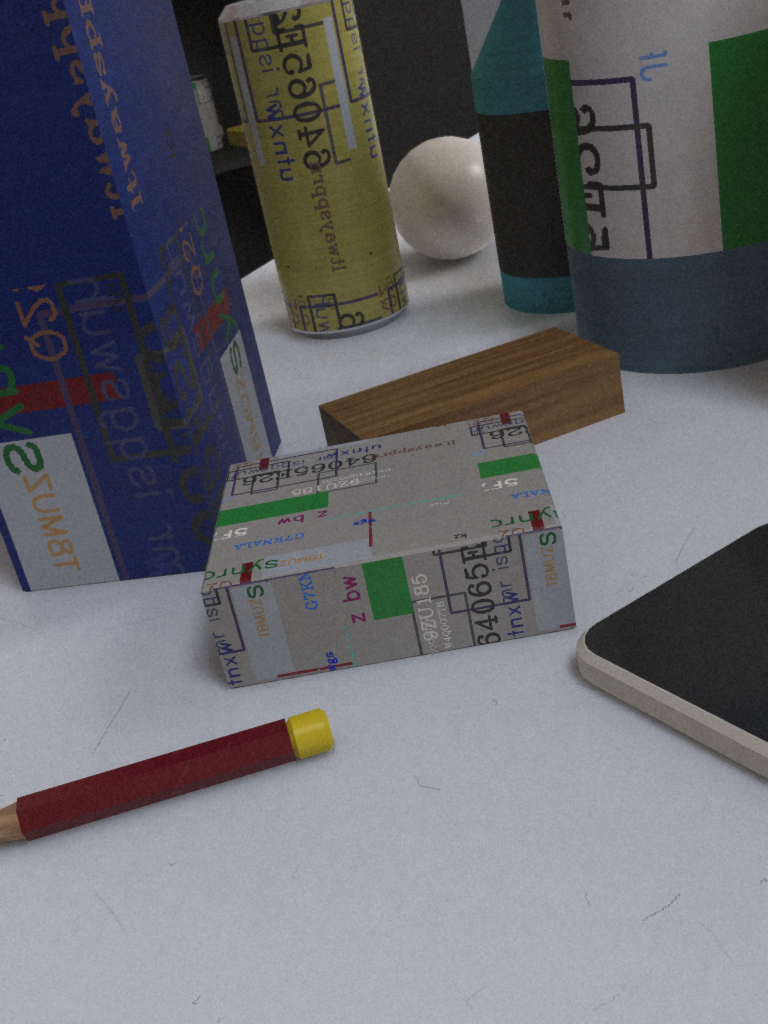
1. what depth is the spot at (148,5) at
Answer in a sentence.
The distance from the camera to the spot at (148,5) comes out to 33.6 cm.
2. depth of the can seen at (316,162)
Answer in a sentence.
The camera is separated from the can seen at (316,162) by 47.6 cm.
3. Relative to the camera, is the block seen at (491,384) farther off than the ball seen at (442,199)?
No.
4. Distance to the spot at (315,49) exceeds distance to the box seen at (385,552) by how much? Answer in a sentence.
Relative to the box seen at (385,552), the spot at (315,49) is further back by 18.6 cm.
